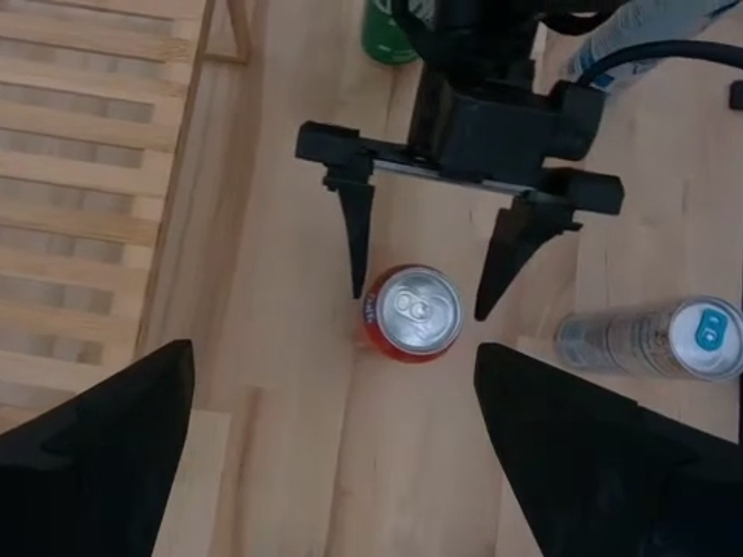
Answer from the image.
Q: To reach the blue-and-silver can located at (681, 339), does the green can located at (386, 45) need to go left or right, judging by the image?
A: Right.
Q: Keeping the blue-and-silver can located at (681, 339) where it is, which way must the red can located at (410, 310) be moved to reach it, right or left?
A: Right.
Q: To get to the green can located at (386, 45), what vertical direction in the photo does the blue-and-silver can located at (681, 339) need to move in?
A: Up.
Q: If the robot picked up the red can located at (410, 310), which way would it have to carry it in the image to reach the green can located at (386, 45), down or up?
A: Up.
